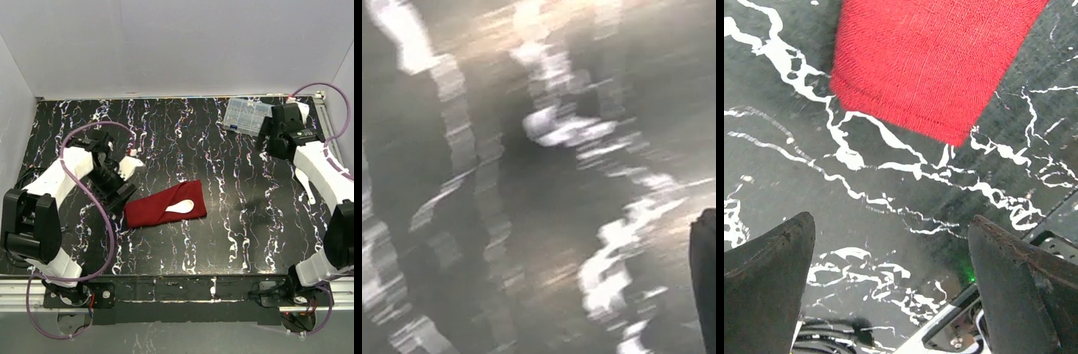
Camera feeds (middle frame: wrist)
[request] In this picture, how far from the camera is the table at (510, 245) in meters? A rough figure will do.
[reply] Roughly 0.29m.
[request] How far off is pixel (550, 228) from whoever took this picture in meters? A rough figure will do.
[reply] Roughly 0.29m.
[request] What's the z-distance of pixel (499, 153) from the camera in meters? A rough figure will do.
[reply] Roughly 0.29m.
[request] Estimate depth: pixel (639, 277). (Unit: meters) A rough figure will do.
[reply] Roughly 0.29m.
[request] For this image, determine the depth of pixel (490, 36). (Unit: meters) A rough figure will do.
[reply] Roughly 0.28m.
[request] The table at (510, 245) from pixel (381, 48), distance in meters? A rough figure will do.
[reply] Roughly 0.10m.
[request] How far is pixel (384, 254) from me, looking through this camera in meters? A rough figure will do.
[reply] Roughly 0.30m.
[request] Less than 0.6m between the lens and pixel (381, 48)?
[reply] Yes.
